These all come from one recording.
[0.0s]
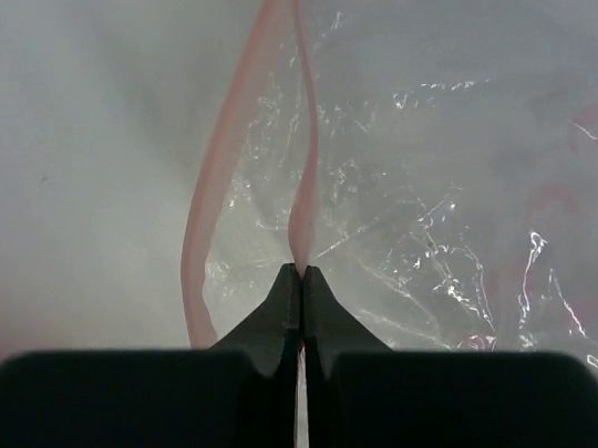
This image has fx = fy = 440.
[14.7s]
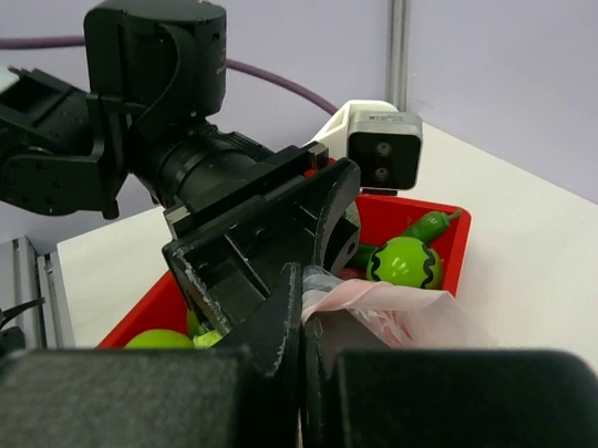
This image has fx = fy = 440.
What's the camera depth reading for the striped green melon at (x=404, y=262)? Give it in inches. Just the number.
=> 17.5
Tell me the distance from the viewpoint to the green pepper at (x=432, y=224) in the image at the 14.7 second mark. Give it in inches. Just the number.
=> 19.4
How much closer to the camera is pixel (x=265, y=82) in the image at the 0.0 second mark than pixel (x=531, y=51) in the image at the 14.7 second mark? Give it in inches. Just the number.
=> 15.5
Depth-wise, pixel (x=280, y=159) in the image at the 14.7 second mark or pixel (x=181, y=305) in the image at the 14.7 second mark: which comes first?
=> pixel (x=280, y=159) in the image at the 14.7 second mark
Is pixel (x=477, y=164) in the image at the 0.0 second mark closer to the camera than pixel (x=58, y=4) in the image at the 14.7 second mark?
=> yes
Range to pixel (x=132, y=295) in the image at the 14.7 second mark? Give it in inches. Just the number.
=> 21.9
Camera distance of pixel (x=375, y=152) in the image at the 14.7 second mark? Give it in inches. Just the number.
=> 9.8
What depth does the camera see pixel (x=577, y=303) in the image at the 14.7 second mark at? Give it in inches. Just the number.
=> 18.9
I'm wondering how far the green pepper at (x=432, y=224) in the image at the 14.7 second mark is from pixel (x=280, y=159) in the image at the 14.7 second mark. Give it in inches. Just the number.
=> 12.6
